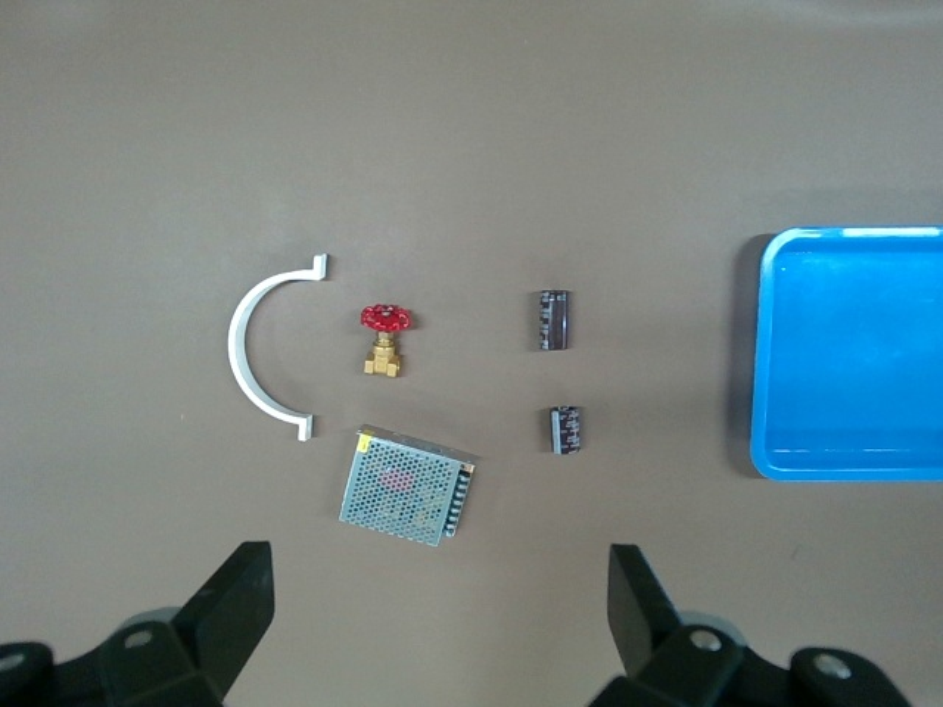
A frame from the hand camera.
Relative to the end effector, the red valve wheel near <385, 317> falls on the left.
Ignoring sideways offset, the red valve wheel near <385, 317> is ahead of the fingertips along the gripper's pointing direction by 43cm.
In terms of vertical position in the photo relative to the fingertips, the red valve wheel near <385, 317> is further up.
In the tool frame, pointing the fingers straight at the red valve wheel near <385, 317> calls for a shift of 8cm left and 7cm up.
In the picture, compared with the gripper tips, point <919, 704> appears lower.
